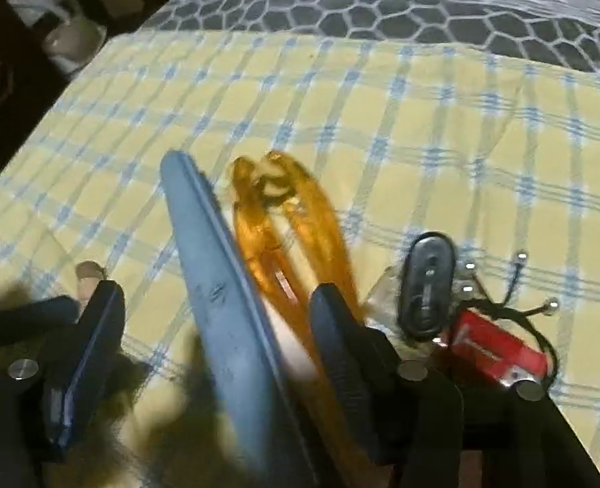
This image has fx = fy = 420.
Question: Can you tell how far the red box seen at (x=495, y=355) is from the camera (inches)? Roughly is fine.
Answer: ~6 in.

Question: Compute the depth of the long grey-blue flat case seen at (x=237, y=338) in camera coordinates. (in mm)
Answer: ~153 mm.

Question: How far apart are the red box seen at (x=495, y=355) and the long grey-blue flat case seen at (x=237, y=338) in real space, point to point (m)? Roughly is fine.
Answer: ~0.10 m.

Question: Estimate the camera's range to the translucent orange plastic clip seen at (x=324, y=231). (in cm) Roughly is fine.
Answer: ~18 cm.

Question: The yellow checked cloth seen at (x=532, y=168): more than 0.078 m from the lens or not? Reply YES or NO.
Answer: YES.

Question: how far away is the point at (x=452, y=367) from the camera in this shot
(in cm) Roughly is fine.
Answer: ~15 cm.

